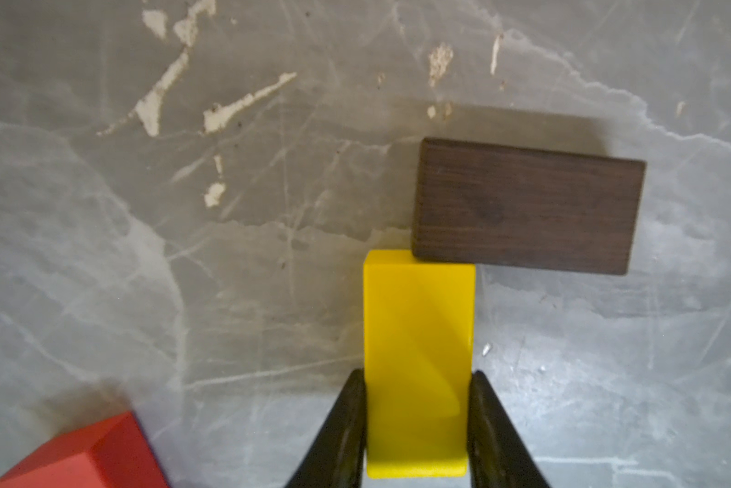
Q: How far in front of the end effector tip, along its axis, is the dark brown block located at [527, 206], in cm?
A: 1.1 centimeters
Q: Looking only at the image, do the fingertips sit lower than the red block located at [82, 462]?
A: No
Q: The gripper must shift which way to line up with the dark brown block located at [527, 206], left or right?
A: Right
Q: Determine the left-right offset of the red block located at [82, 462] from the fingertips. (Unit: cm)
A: Left by 9.2 centimeters
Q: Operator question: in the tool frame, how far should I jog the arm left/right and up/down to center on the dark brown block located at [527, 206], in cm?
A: Right by 3.0 centimeters; up by 5.3 centimeters
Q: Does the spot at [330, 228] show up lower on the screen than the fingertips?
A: No
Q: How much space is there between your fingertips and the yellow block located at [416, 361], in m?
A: 0.017 meters
